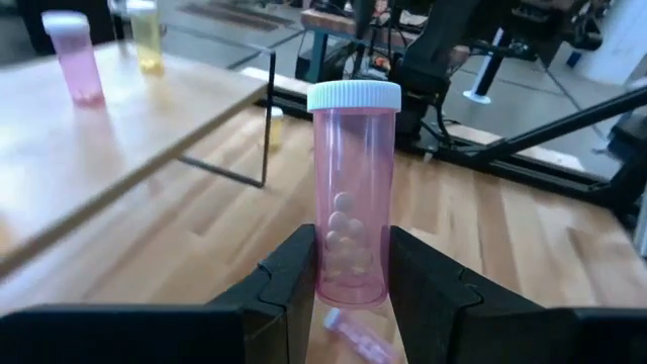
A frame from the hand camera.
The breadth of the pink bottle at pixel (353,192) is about 21 mm.
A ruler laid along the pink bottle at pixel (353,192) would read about 64 mm.
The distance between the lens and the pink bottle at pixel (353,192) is 91 mm.
